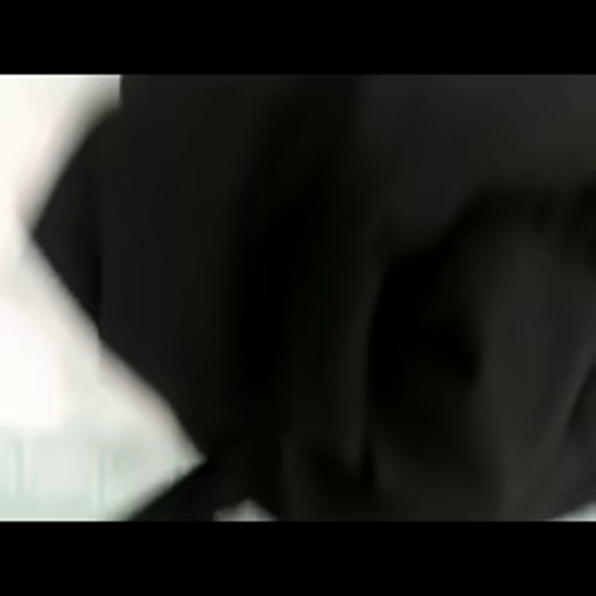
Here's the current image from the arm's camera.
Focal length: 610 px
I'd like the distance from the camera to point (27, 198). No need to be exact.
0.27 metres
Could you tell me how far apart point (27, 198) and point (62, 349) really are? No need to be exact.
0.07 metres
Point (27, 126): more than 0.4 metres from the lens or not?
nope
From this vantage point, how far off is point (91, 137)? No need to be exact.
0.27 metres
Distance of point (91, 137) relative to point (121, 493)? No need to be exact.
0.17 metres
